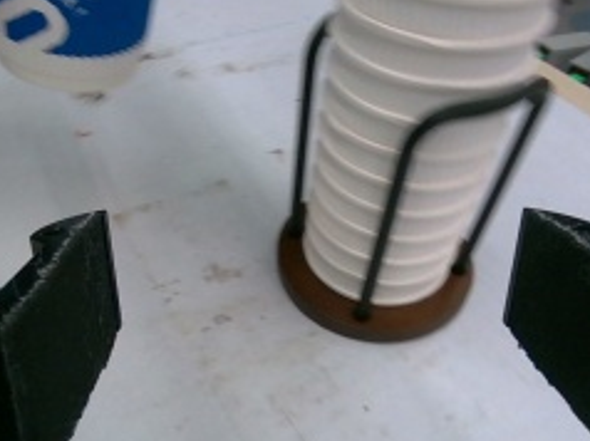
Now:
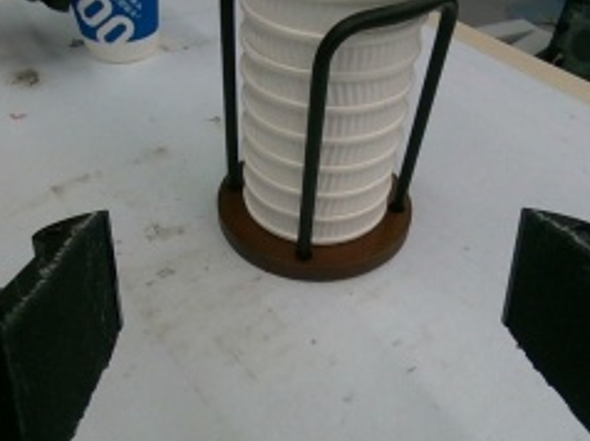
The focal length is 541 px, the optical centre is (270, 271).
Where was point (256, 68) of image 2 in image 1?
[334, 135]
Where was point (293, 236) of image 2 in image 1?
[353, 295]
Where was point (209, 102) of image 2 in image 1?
[273, 133]
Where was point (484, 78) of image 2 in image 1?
[555, 123]
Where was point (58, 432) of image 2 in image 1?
on the gripper
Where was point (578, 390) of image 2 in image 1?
on the gripper
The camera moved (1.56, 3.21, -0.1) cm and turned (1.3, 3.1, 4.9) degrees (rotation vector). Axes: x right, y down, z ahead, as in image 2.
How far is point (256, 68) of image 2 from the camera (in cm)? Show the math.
Match in image 1: (334, 135)
Lens distortion: small
Corrected for the turn = (334, 135) rotated by (-1.3, -3.1, -4.9) degrees = (293, 145)
Parallax in y = 145 - 68 = 77 px
Pixels from centre = 145 - 271 = -126 px
Depth = (focal length × move down - pixels from centre × move ahead) / parallax = (541 × 3.21 - (-126) × (-0.1)) / 77 = (1736.61 - 12.6) / 77 = 1724.01 / 77 = 22.4 cm
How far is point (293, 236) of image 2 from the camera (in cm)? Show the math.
Match in image 1: (353, 295)
Lens distortion: small
Corrected for the turn = (353, 295) rotated by (-1.3, -3.1, -4.9) degrees = (326, 301)
Parallax in y = 301 - 236 = 65 px
Pixels from centre = 301 - 271 = 30 px
Depth = (focal length × move down - pixels from centre × move ahead) / parallax = (541 × 3.21 - 30 × (-0.1)) / 65 = (1736.61 - (-3)) / 65 = 1739.61 / 65 = 26.8 cm
